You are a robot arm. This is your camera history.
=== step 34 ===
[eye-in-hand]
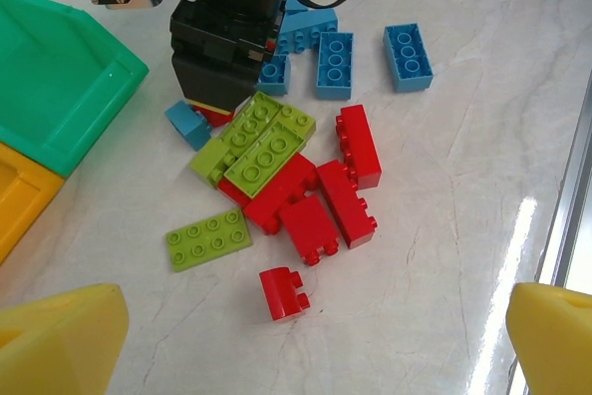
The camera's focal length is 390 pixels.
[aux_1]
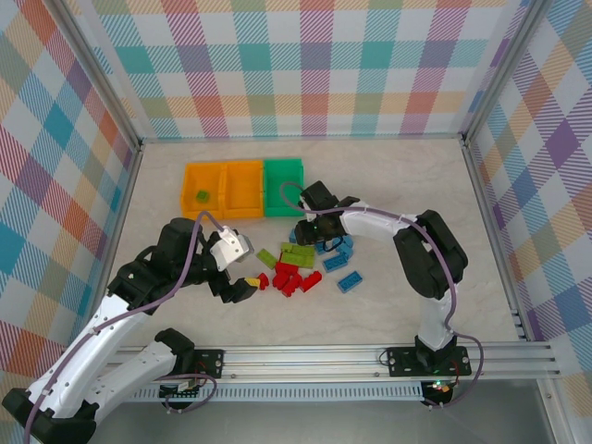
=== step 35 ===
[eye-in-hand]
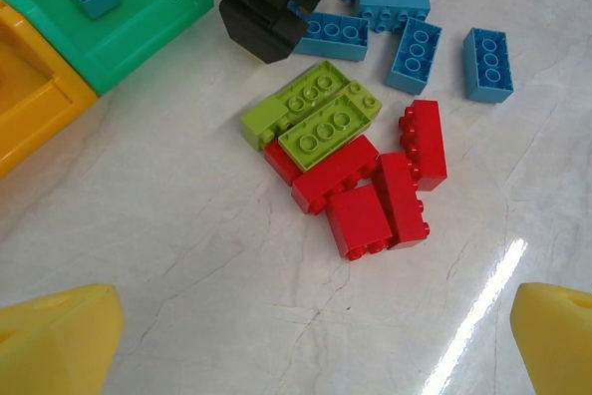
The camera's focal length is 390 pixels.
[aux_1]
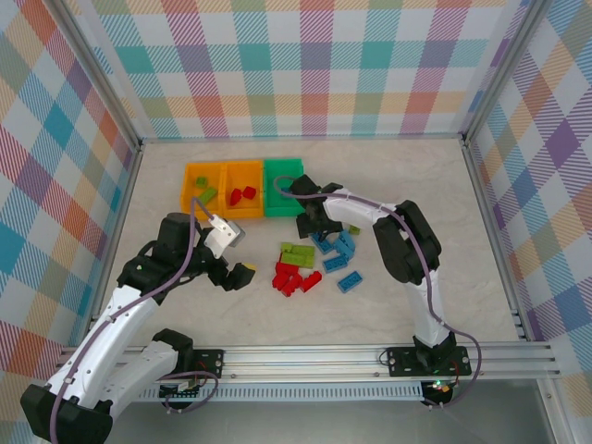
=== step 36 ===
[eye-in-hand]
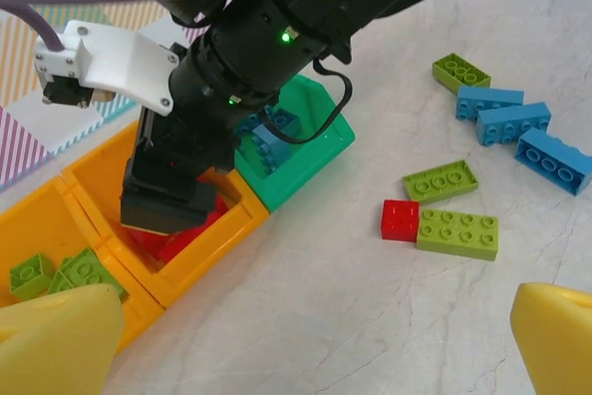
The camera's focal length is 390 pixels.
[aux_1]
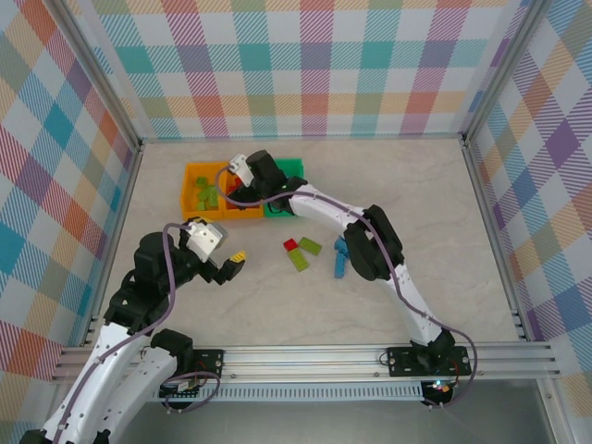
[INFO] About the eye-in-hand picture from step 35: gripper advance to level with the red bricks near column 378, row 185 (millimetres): 173
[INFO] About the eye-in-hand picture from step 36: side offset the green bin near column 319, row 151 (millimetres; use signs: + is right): +6
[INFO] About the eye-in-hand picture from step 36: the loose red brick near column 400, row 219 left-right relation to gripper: right
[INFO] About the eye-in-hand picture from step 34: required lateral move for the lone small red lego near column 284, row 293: left
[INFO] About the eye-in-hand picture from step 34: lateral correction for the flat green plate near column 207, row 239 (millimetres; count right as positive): -84
